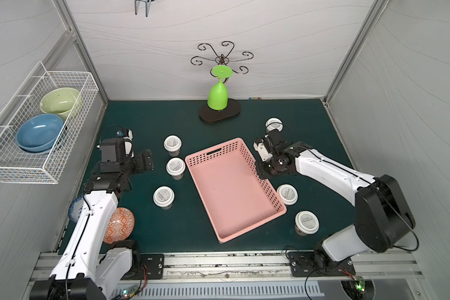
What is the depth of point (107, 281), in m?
0.502
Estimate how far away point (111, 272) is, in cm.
53.6
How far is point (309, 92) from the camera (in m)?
1.259
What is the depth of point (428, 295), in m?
0.716
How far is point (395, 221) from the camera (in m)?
0.458
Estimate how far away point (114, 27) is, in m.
0.963
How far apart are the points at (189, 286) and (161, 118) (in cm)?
70.4
